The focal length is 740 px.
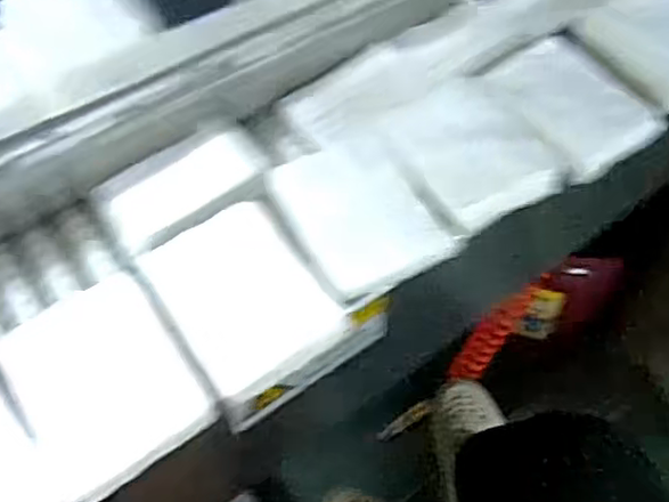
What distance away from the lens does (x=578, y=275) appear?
118.2cm

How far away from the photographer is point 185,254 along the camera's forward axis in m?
0.42

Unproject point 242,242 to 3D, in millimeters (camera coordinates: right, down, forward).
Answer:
(-52, -5, 421)

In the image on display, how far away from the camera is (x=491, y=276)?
48.07 inches

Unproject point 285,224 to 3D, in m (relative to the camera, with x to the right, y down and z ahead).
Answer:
(-0.029, -0.016, 0.437)

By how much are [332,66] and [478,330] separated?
753mm

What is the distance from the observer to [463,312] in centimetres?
123.9

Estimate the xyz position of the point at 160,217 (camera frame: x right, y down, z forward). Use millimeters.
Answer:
(-118, -23, 507)

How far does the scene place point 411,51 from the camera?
1.897 feet

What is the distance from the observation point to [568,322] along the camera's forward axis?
1.21 m

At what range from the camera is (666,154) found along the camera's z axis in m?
1.07

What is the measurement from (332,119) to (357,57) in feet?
0.21

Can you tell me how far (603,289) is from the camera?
117.5 cm

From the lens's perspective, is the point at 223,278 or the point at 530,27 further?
the point at 530,27

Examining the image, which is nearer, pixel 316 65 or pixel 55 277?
pixel 55 277

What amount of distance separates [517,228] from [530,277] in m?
0.09

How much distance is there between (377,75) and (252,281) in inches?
9.10

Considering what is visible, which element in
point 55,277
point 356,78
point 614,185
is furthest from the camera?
point 614,185

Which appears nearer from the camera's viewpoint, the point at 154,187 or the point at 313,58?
the point at 154,187

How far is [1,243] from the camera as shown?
52.1 cm

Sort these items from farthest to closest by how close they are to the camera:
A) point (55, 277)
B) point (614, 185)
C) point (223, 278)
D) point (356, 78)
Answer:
point (614, 185) > point (356, 78) > point (55, 277) > point (223, 278)

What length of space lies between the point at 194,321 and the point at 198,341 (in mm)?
13

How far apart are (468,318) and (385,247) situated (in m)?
0.85
